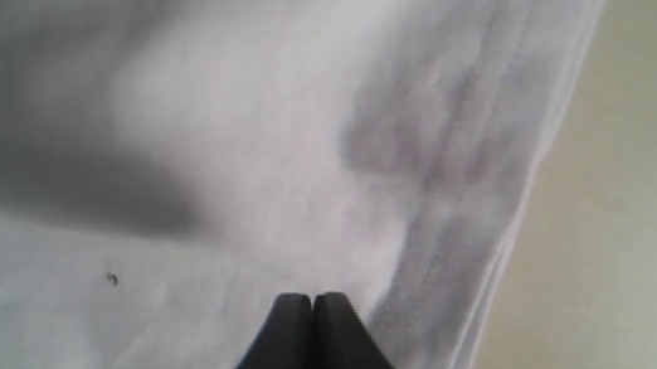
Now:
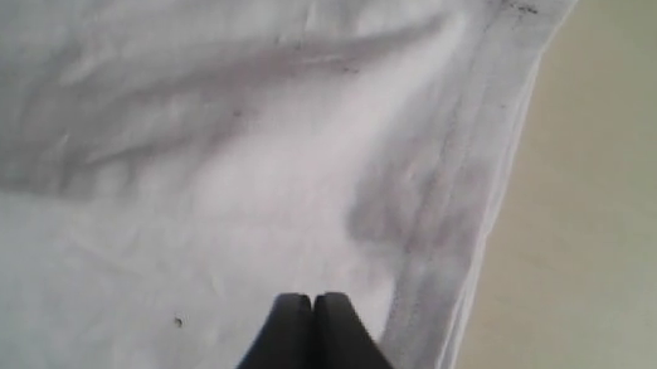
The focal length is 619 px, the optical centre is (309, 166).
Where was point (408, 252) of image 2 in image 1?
[428, 189]
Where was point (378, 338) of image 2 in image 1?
[382, 297]
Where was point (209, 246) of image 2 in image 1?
[146, 180]
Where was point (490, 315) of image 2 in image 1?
[535, 268]
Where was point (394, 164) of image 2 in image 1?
[412, 61]
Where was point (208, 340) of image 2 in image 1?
[152, 303]
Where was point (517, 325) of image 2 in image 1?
[572, 281]
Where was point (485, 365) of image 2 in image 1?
[523, 331]
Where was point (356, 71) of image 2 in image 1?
out of view
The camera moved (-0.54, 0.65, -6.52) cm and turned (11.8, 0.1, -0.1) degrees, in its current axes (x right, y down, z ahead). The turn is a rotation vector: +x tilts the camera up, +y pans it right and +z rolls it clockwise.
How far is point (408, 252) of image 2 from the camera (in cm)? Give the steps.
In image 1: (428, 189)
Lens distortion: small
With the camera's turn undone = (428, 189) rotated by (-11.8, -0.1, 0.1) degrees = (430, 320)
Shift in y = 320 - 252 = 68 px
Pixels from centre = 320 - 166 = 154 px
Depth = (focal length × move down - pixels from centre × move ahead) / shift = (619 × 0.65 - 154 × (-6.52)) / 68 = (402.35 - (-1004.08)) / 68 = 1406.43 / 68 = 20.7 cm
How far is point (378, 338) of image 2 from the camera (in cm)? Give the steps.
In image 1: (382, 297)
Lens distortion: small
With the camera's turn undone = (382, 297) rotated by (-11.8, -0.1, 0.1) degrees = (386, 438)
Shift in y = 438 - 338 = 100 px
Pixels from centre = 438 - 166 = 272 px
Depth = (focal length × move down - pixels from centre × move ahead) / shift = (619 × 0.65 - 272 × (-6.52)) / 100 = (402.35 - (-1773.44)) / 100 = 2175.79 / 100 = 21.8 cm
